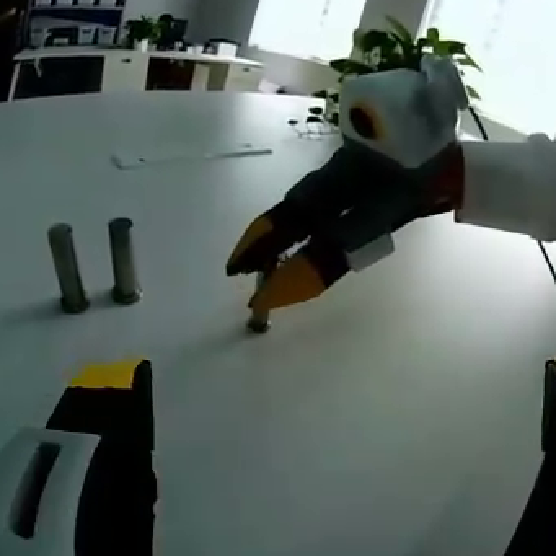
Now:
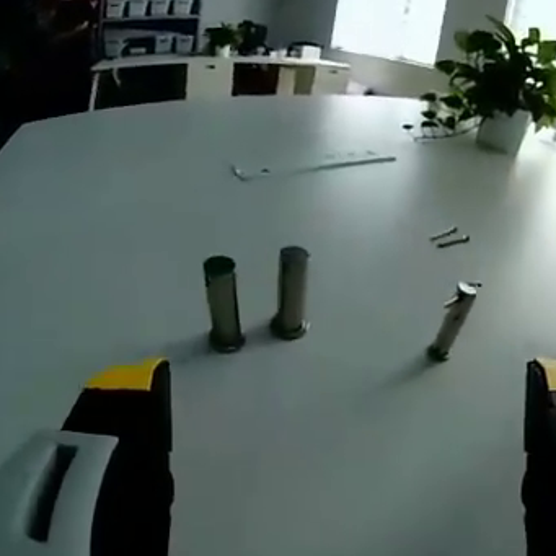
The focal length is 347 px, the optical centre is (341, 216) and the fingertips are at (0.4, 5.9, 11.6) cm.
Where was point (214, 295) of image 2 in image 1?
[59, 261]
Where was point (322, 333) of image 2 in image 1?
[155, 300]
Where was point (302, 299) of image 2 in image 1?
[131, 267]
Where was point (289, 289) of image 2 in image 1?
[119, 257]
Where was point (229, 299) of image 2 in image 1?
[70, 264]
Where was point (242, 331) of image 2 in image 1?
[86, 295]
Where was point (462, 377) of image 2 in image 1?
[279, 347]
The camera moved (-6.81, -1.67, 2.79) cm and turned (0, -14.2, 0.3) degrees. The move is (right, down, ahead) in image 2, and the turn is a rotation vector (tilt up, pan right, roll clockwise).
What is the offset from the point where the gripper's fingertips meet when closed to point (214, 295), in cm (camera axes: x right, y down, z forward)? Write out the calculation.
In image 1: (59, 261)
Lens distortion: too large to triangulate
Estimated depth ≈ 18.8 cm
Right of the camera ≈ -7.3 cm
Down from the camera ≈ 4.6 cm
Offset = (right, down, depth) − fingertips = (-7.3, 4.6, 18.8) − (0.4, 5.9, 11.6) = (-7.7, -1.3, 7.2) cm
Between the fingers? no
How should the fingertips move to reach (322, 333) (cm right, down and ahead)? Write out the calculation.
In image 1: (155, 300)
Lens distortion: too large to triangulate
Estimated depth ≈ 23.8 cm
Right of the camera ≈ -1.4 cm
Down from the camera ≈ 8.4 cm
Offset = (right, down, depth) − fingertips = (-1.4, 8.4, 23.8) − (0.4, 5.9, 11.6) = (-1.8, 2.5, 12.2) cm
Between the fingers? no
